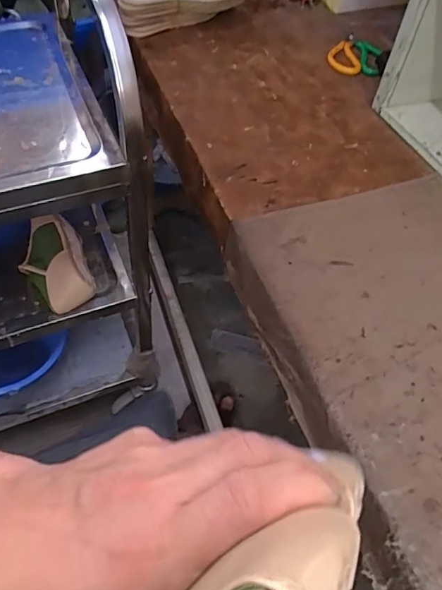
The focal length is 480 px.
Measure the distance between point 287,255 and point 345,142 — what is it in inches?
9.21

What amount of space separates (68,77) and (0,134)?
0.527 feet

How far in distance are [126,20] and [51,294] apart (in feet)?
1.637

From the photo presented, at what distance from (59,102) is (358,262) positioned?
1.482 feet

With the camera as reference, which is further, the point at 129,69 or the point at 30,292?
the point at 30,292

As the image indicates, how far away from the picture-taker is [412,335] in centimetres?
48.8

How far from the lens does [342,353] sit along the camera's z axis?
470 mm

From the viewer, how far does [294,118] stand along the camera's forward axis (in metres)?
0.689

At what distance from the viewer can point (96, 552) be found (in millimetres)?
171

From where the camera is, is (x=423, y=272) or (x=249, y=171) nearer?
(x=423, y=272)

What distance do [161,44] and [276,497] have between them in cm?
82.1

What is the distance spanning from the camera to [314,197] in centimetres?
59.2

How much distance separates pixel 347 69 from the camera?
2.536ft

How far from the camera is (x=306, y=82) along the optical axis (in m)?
0.754

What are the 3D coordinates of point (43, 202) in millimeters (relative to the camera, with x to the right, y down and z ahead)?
(-214, -111, 550)

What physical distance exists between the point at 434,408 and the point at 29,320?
569mm

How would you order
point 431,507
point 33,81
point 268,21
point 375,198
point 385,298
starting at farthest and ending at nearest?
point 268,21 > point 33,81 > point 375,198 > point 385,298 > point 431,507

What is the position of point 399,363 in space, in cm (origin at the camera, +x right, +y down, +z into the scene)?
(16.4, 6.2, 46.8)

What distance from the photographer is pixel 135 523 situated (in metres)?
0.174

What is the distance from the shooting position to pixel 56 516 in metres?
0.184

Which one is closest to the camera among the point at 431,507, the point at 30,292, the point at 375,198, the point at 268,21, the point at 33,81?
the point at 431,507

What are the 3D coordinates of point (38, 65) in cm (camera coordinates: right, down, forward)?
(-28.1, -35.3, 68.3)

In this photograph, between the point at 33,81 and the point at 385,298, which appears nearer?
the point at 385,298
